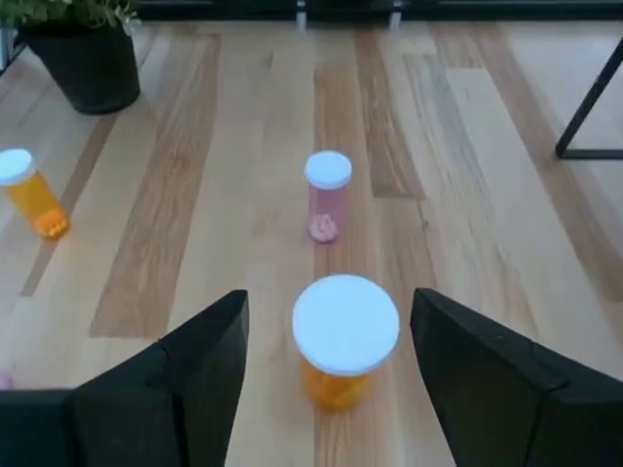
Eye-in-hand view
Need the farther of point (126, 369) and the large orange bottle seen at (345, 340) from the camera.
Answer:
The large orange bottle seen at (345, 340) is farther.
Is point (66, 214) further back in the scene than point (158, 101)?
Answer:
No.
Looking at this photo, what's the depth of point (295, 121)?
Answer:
It's 37.6 cm away.
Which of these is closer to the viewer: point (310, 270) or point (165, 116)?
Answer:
The closer one is point (310, 270).
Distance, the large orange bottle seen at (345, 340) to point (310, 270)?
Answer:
My estimate is 10.5 cm.
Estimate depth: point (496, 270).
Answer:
Close to 27.9 cm.
